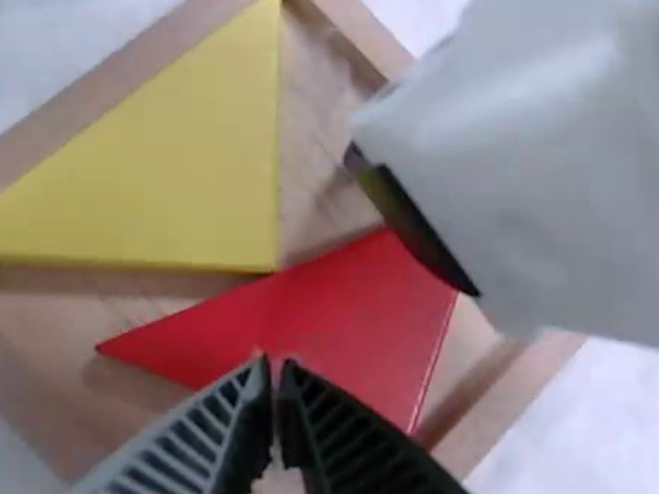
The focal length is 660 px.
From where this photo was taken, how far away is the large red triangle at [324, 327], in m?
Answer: 0.147 m
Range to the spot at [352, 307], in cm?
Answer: 14.9 cm
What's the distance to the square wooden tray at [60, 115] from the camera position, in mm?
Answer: 139 mm
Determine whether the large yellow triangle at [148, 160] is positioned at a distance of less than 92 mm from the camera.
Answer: no
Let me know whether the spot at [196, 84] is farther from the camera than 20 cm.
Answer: no
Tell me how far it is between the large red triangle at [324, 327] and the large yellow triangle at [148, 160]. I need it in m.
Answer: 0.053 m
